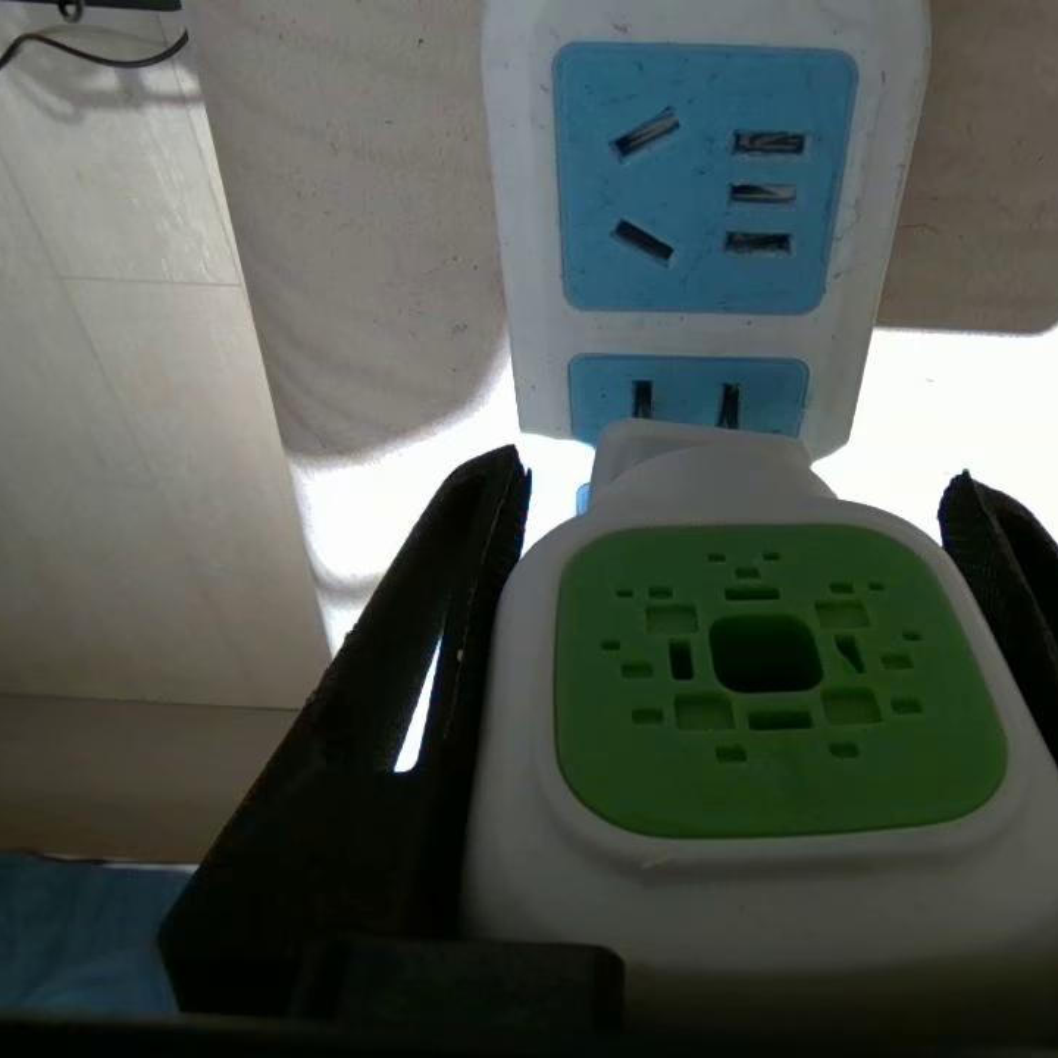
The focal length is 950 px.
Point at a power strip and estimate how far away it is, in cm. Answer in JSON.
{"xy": [697, 119], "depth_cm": 10.3}
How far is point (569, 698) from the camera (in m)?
0.076
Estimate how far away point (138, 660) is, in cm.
168.8
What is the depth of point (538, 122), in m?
0.103
